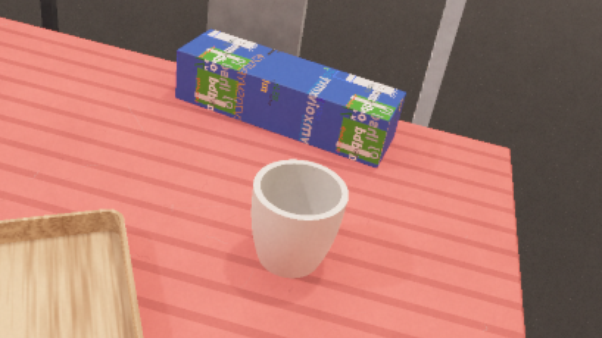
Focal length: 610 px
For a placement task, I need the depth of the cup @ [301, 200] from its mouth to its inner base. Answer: 5 cm
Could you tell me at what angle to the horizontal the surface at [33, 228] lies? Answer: 90°
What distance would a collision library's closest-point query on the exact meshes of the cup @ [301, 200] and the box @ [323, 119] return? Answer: 9 cm
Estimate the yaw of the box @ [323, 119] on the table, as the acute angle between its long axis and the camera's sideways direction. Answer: 22°
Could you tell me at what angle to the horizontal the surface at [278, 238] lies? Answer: 85°
